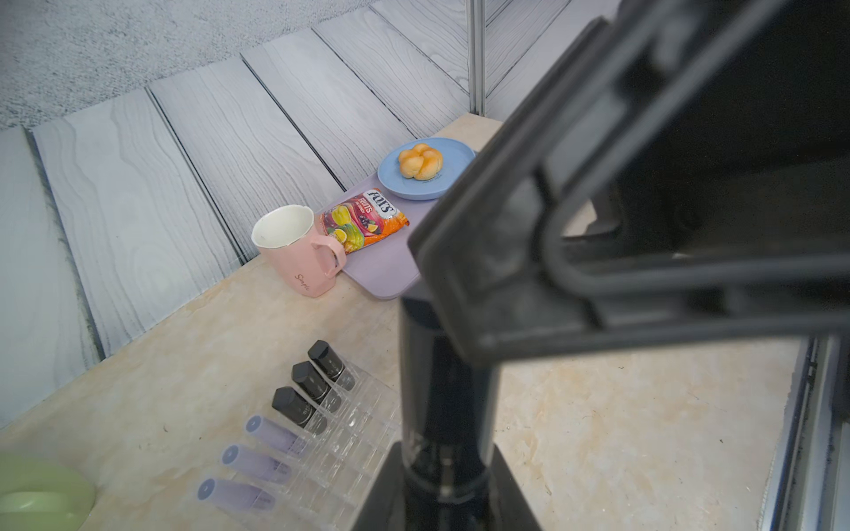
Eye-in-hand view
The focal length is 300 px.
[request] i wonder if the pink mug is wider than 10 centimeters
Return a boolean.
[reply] false
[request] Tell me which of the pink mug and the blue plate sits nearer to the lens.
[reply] the pink mug
